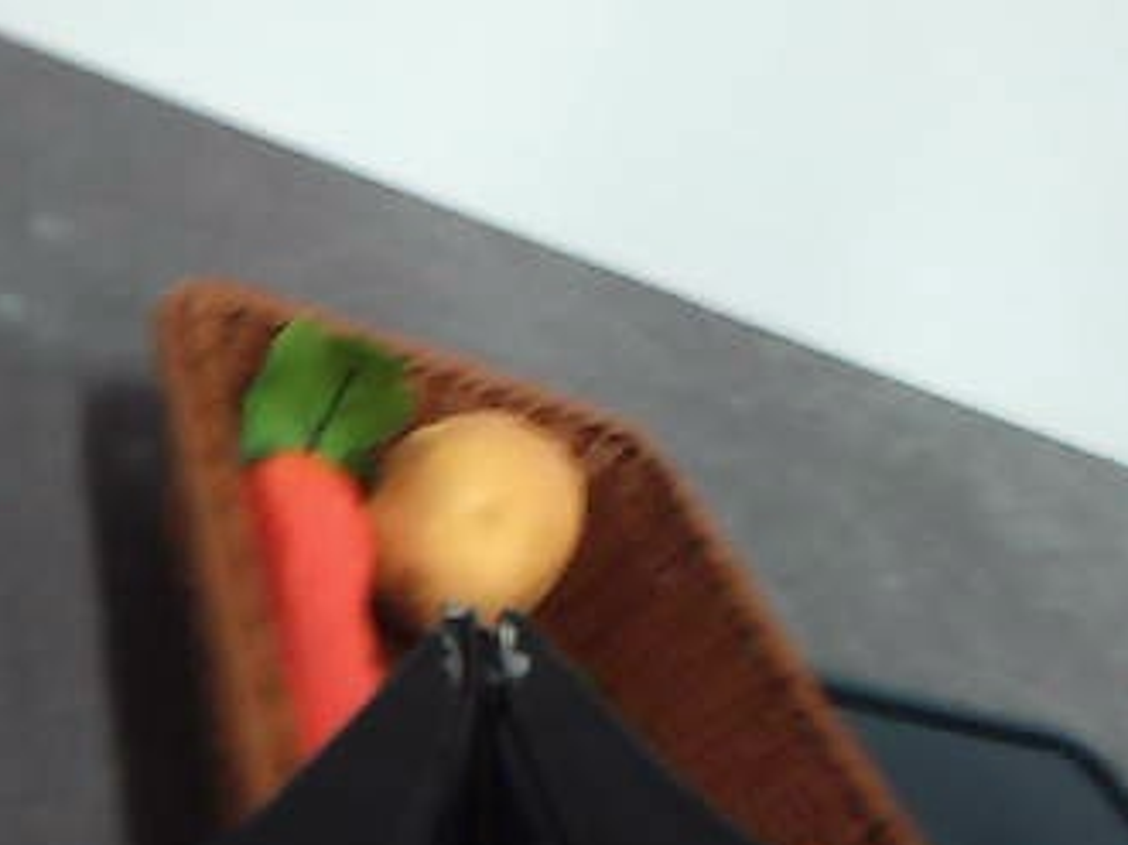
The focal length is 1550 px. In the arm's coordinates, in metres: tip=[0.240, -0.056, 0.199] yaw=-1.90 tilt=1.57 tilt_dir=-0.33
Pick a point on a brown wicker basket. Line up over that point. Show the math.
Brown wicker basket: pixel (695, 620)
Spot straight below the gripper: below the picture
Error right in the picture ~ 0.140 m
Error up in the picture ~ 0.308 m
Picture right, in the arm's axes = (cos(yaw), sin(yaw)) = (cos(-1.90), sin(-1.90)) = (-0.323, -0.946)
Picture up, in the arm's axes = (-sin(yaw), cos(yaw)) = (0.946, -0.323)
Move = error right * picture right + error up * picture up = 0.140 * (-0.323, -0.946) + 0.308 * (0.946, -0.323) = (0.246, -0.232) m
New position = tip + move = (0.240, -0.056) + (0.246, -0.232) = (0.486, -0.288) m
Length of the move = sqrt(0.246**2 + (-0.232)**2) = 0.338 m
Lined up already (within 0.02 m)? 0.338 >= 0.02, so no
